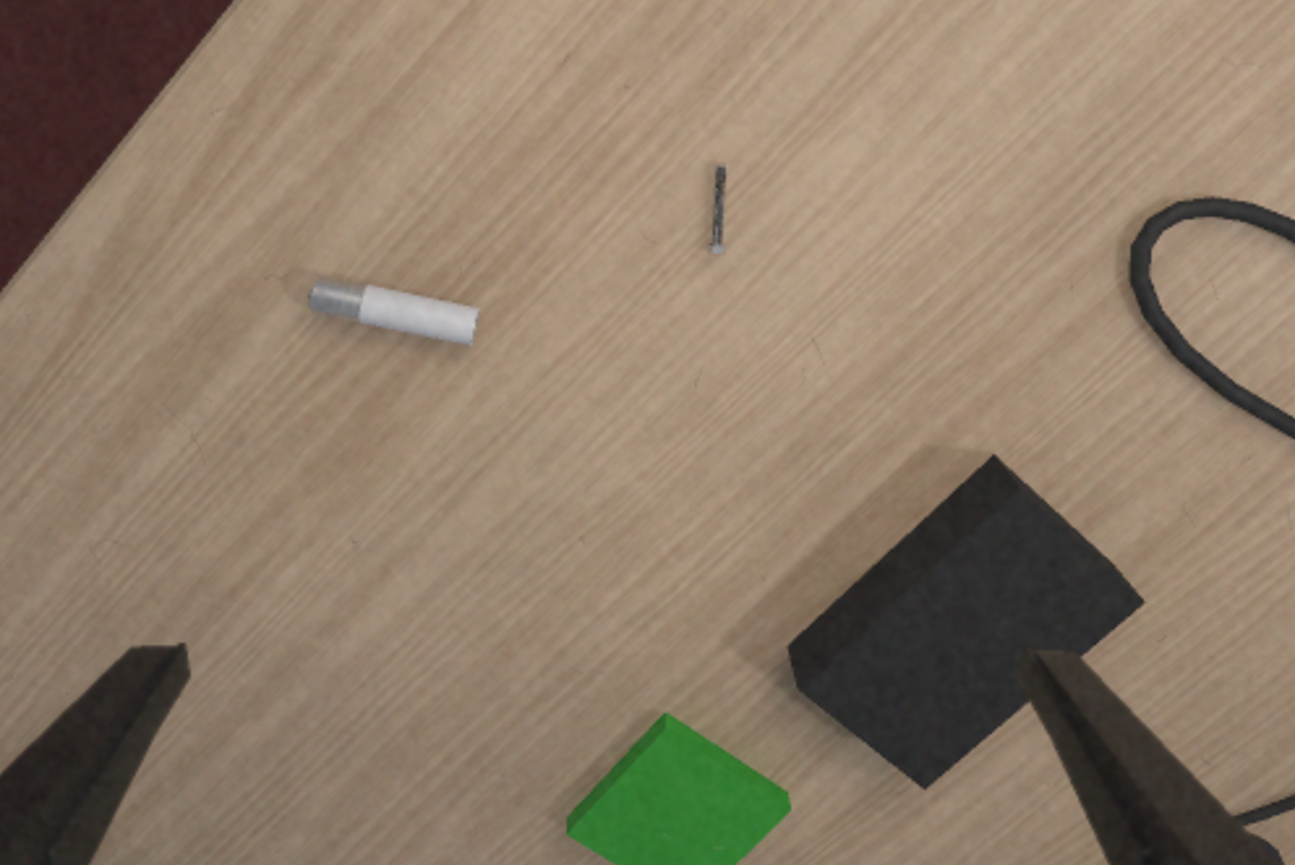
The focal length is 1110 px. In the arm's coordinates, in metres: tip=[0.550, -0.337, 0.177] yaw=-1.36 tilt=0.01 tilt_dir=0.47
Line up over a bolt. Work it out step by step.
Bolt: at (719, 212)
Going straight down, the gripper lands at: (618, 246)
Gap right in the image ≈ 0.027 m
Gap up in the image ≈ 0.011 m
Image right, in the arm's axes = (cos(yaw), sin(yaw)) = (cos(-1.36), sin(-1.36)) = (0.209, -0.978)
Image up, in the arm's axes = (-sin(yaw), cos(yaw)) = (0.978, 0.209)
Move = gap right × image right + gap up × image up = 0.027 × (0.209, -0.978) + 0.011 × (0.978, 0.209) = (0.016, -0.024) m
Goal = tip + move = (0.550, -0.337) + (0.016, -0.024) = (0.566, -0.361) m
Length of the move = √(0.016² + (-0.024)²) = 0.029 m
Lined up before the move (within 0.02 m)? 0.029 ≥ 0.02, so no
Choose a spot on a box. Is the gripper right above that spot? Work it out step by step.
Box: at (956, 623)
Going straight down, the gripper lands at: (618, 246)
Gap right in the image ≈ 0.099 m
Gap up in the image ≈ -0.102 m
Image right, in the arm's axes = (cos(yaw), sin(yaw)) = (cos(-1.36), sin(-1.36)) = (0.209, -0.978)
Image up, in the arm's axes = (-sin(yaw), cos(yaw)) = (0.978, 0.209)
Move = gap right × image right + gap up × image up = 0.099 × (0.209, -0.978) + (-0.102) × (0.978, 0.209) = (-0.079, -0.118) m
Goal = tip + move = (0.550, -0.337) + (-0.079, -0.118) = (0.471, -0.455) m
Length of the move = √((-0.079)² + (-0.118)²) = 0.142 m
Lined up (within 0.02 m)? 0.142 ≥ 0.02, so no
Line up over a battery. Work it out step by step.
Battery: at (392, 309)
Going straight down, the gripper lands at: (618, 246)
Gap right in the image ≈ -0.061 m
Gap up in the image ≈ -0.017 m
Image right, in the arm's axes = (cos(yaw), sin(yaw)) = (cos(-1.36), sin(-1.36)) = (0.209, -0.978)
Image up, in the arm's axes = (-sin(yaw), cos(yaw)) = (0.978, 0.209)
Move = gap right × image right + gap up × image up = -0.061 × (0.209, -0.978) + (-0.017) × (0.978, 0.209) = (-0.029, 0.056) m
Goal = tip + move = (0.550, -0.337) + (-0.029, 0.056) = (0.521, -0.281) m
Length of the move = √((-0.029)² + 0.056²) = 0.063 m
Lined up before the move (within 0.02 m)? 0.063 ≥ 0.02, so no
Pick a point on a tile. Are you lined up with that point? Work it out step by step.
Tile: at (677, 811)
Going straight down, the gripper lands at: (618, 246)
Gap right in the image ≈ 0.022 m
Gap up in the image ≈ -0.183 m
Image right, in the arm's axes = (cos(yaw), sin(yaw)) = (cos(-1.36), sin(-1.36)) = (0.209, -0.978)
Image up, in the arm's axes = (-sin(yaw), cos(yaw)) = (0.978, 0.209)
Move = gap right × image right + gap up × image up = 0.022 × (0.209, -0.978) + (-0.183) × (0.978, 0.209) = (-0.174, -0.060) m
Goal = tip + move = (0.550, -0.337) + (-0.174, -0.060) = (0.376, -0.397) m
Length of the move = √((-0.174)² + (-0.060)²) = 0.184 m
Lined up (within 0.02 m)? 0.184 ≥ 0.02, so no
